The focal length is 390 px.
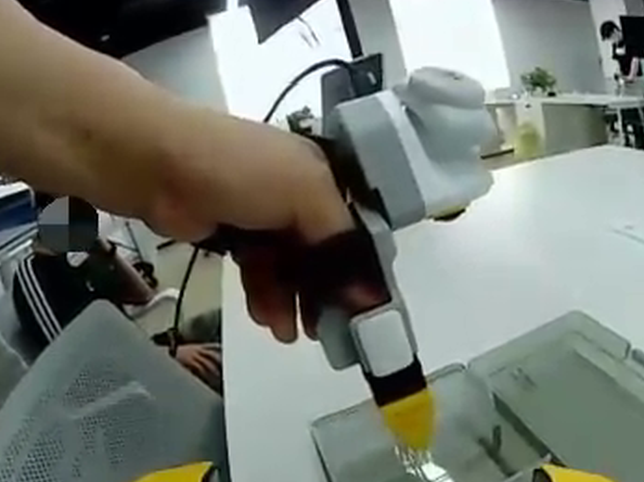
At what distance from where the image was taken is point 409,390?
0.18 metres

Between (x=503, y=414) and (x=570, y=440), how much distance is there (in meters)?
0.05

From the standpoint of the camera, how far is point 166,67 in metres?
3.94

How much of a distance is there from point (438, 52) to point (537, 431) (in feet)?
16.50

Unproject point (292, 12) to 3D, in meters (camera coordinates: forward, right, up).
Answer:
(0.908, -0.092, 0.609)

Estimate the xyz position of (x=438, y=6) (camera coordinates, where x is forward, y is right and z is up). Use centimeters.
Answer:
(418.3, 136.1, 304.8)

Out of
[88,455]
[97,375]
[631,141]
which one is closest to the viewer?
[88,455]

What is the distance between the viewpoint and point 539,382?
0.23 m

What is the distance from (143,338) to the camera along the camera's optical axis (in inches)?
13.59

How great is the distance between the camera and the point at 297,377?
37.3 centimetres

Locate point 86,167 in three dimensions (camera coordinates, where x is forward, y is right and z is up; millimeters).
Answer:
(151, -105, 36)

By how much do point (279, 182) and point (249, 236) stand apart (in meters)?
0.04

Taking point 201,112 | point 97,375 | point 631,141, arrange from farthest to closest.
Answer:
point 631,141 → point 97,375 → point 201,112

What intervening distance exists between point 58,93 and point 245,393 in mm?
324

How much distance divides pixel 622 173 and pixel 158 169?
95.3 centimetres

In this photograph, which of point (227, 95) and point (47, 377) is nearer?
point (47, 377)

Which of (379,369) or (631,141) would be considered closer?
(379,369)

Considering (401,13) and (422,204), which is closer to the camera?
(422,204)

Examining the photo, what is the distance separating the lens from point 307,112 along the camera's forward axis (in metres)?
3.03

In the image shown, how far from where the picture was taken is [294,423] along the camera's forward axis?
0.31m

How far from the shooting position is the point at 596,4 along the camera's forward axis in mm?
3803

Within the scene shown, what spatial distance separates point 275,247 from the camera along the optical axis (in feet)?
0.64

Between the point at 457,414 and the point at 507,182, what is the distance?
68.8 centimetres
